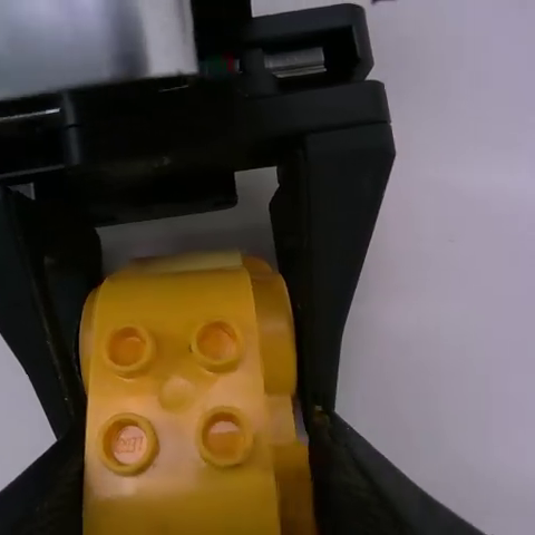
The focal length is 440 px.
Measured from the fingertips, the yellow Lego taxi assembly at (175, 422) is 0.018 meters away.
